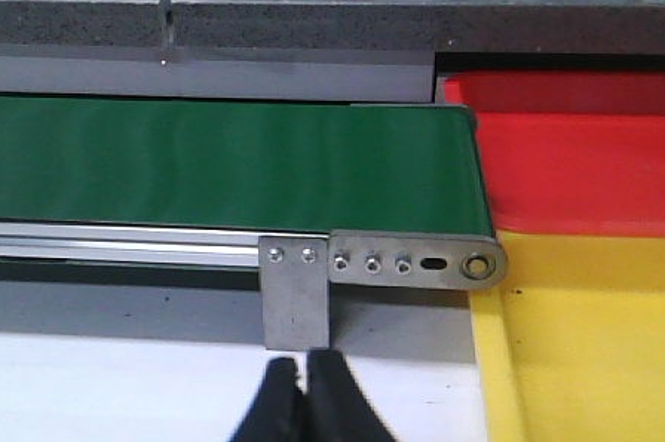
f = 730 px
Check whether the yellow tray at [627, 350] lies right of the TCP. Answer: yes
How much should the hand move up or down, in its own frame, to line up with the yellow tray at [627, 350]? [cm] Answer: Shift 12 cm down.
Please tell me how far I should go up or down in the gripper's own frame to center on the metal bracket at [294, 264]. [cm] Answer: It's 7 cm down.
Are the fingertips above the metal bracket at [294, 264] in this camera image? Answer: No.
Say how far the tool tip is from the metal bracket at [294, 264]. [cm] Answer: It measures 23 cm.
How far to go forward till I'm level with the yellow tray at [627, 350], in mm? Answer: 218 mm in the pointing direction.
